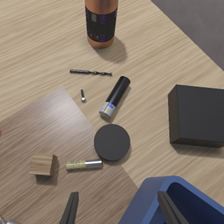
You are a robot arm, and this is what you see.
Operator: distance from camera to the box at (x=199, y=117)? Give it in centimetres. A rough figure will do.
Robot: 23 centimetres
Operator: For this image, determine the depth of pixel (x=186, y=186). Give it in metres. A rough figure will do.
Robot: 0.16 metres
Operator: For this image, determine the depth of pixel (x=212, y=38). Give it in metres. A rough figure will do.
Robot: 0.55 metres
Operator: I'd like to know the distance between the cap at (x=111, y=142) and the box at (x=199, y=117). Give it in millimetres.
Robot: 115 millimetres
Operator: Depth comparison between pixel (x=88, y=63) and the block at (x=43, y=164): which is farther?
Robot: Pixel (x=88, y=63)
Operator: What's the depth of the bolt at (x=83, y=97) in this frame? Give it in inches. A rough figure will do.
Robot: 10 inches
